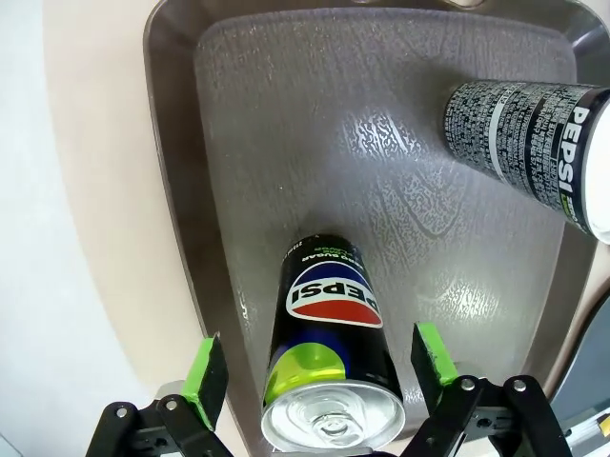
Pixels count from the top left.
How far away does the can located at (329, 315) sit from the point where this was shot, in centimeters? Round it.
13 centimeters
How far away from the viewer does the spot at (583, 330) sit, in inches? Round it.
10 inches
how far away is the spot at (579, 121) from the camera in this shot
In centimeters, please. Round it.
8 centimeters
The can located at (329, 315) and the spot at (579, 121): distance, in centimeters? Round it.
11 centimeters
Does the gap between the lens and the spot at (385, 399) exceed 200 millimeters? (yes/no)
no
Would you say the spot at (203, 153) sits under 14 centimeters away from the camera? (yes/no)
no
